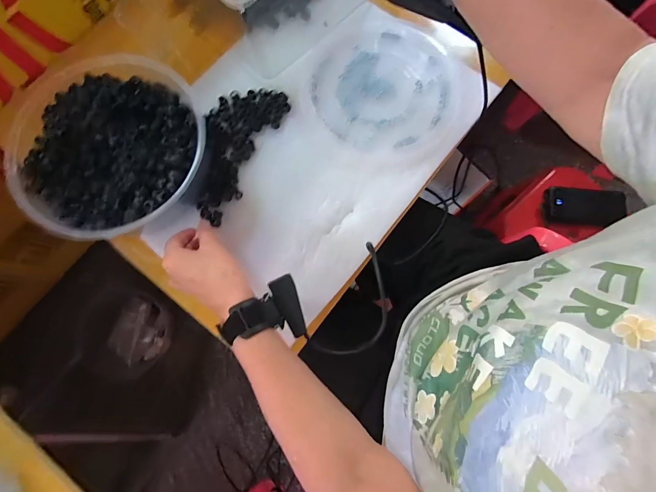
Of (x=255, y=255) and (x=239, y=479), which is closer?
(x=255, y=255)

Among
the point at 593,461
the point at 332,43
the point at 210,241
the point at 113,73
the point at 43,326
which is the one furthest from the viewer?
the point at 43,326

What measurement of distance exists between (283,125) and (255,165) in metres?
0.08

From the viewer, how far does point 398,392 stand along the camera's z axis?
440mm

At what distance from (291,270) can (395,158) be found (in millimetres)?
231

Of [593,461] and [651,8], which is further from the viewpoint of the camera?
[651,8]

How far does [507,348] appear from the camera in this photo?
0.28m

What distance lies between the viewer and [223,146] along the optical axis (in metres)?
0.50

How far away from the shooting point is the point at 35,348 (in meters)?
1.06

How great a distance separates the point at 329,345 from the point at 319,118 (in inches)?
13.43

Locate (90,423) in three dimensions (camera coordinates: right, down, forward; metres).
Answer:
(-0.766, 0.572, 1.054)

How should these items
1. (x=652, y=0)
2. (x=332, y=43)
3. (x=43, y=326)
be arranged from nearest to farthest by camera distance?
(x=332, y=43) → (x=652, y=0) → (x=43, y=326)

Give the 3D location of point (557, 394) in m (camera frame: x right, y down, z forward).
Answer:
(0.160, 0.104, 0.227)

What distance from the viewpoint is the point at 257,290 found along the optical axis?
45.5 cm

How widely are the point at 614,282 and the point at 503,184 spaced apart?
87.9cm

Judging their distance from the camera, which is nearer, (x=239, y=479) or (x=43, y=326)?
(x=239, y=479)

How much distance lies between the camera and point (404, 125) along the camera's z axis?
0.51m

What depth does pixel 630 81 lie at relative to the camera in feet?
0.89

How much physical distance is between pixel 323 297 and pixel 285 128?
0.882 feet

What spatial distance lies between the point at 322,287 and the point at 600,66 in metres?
0.38

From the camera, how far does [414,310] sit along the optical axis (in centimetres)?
50.0

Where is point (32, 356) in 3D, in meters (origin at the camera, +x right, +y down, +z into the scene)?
(-0.946, 0.352, 1.045)

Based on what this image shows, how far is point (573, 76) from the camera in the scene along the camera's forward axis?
0.989 ft
